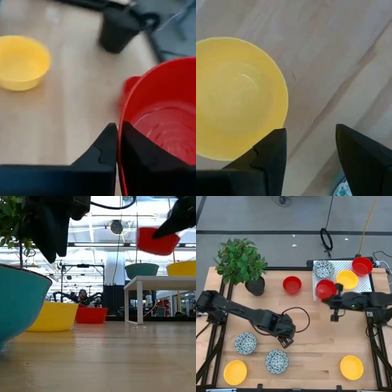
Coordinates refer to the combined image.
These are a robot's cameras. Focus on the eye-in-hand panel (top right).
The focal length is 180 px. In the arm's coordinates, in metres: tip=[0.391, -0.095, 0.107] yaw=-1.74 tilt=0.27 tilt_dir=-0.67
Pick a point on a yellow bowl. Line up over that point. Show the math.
Yellow bowl: at (224, 98)
Spot straight below the gripper: (290, 105)
Error right in the image ≈ -0.078 m
Error up in the image ≈ 0.010 m
Image right, in the arm's axes = (cos(yaw), sin(yaw)) = (cos(-1.74), sin(-1.74)) = (-0.168, -0.986)
Image up, in the arm's axes = (-sin(yaw), cos(yaw)) = (0.986, -0.168)
Move = error right * image right + error up * image up = -0.078 * (-0.168, -0.986) + 0.010 * (0.986, -0.168) = (0.023, 0.075) m
New position = tip + move = (0.391, -0.095) + (0.023, 0.075) = (0.414, -0.020) m
Length of the move = sqrt(0.023^2 + 0.075^2) = 0.078 m
Lined up already (within 0.02 m)? 0.078 >= 0.02, so no
